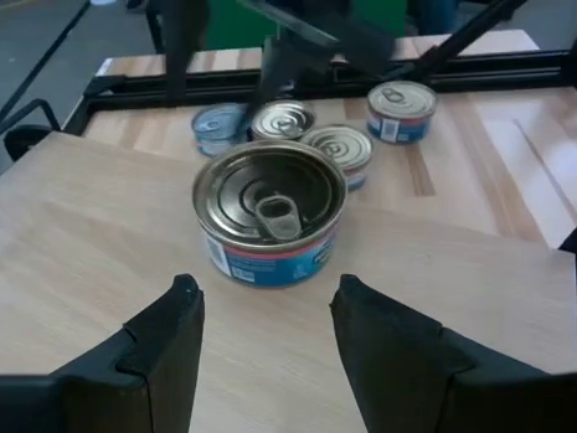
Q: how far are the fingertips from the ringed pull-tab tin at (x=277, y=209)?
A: Approx. 9.9cm
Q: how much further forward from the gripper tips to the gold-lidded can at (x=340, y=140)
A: Approx. 40.3cm
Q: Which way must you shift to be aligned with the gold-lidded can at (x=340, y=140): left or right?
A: Right
